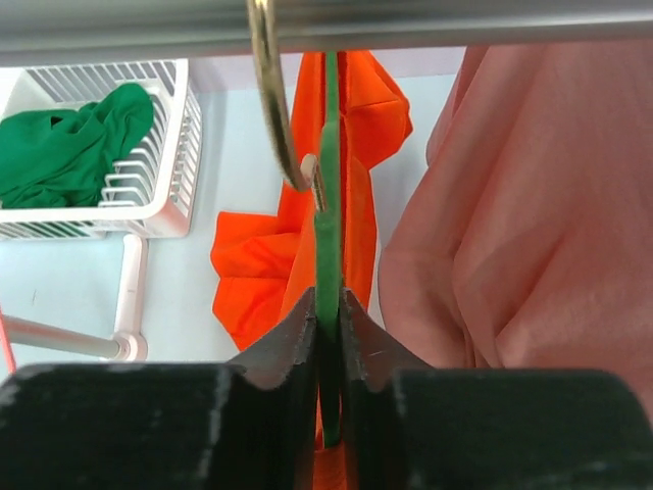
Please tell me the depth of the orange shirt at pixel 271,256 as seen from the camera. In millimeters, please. 576 millimeters.
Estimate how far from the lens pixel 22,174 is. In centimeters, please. 56.1 centimeters.
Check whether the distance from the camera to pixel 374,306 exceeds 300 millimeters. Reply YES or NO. YES.
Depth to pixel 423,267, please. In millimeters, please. 571 millimeters.
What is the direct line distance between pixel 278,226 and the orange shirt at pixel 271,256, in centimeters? 5.1 centimeters.
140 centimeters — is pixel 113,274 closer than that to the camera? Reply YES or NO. YES.
